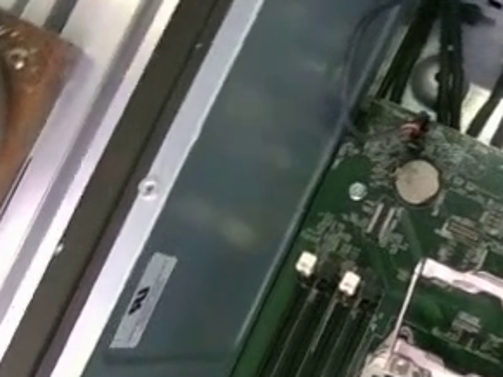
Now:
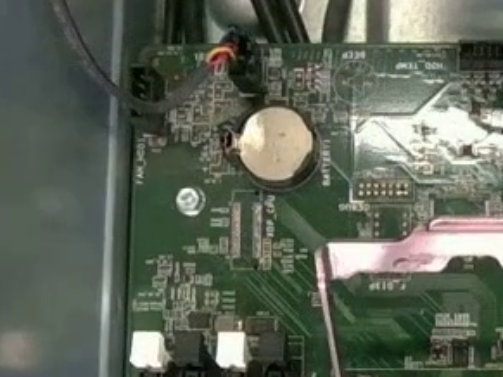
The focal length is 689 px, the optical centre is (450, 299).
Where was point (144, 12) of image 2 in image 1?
[376, 73]
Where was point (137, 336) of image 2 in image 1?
[305, 254]
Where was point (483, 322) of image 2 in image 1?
[484, 327]
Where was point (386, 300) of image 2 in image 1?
[438, 292]
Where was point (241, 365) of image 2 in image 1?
[350, 292]
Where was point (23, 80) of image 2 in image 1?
[315, 110]
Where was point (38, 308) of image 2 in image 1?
[270, 221]
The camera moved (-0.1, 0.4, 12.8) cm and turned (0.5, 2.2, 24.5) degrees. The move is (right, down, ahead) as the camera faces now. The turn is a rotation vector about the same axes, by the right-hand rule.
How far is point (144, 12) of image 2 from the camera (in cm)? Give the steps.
In image 1: (376, 73)
Lens distortion: small
With the camera's turn undone = (376, 73) rotated by (-0.5, -2.2, -24.5) degrees = (264, 135)
Disparity in y = 135 - 12 = 123 px
Pixels from centre = 135 - 299 = -164 px
Depth = (focal length * move down - pixels from centre * move ahead) / disparity = (689 * 0.4 - (-164) * 12.8) / 123 = (275.6 - (-2099.2)) / 123 = 2374.8 / 123 = 19.3 cm
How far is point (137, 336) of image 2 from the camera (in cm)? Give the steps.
In image 1: (305, 254)
Lens distortion: small
With the camera's turn undone = (305, 254) rotated by (-0.5, -2.2, -24.5) degrees = (274, 330)
Disparity in x = 274 - 137 = 137 px
Pixels from centre = 274 - 450 = -176 px
Depth = (focal length * move right - pixels from centre * move ahead) / disparity = (689 * (-0.1) - (-176) * 12.8) / 137 = (-68.9 - (-2252.8)) / 137 = 2183.9 / 137 = 15.9 cm
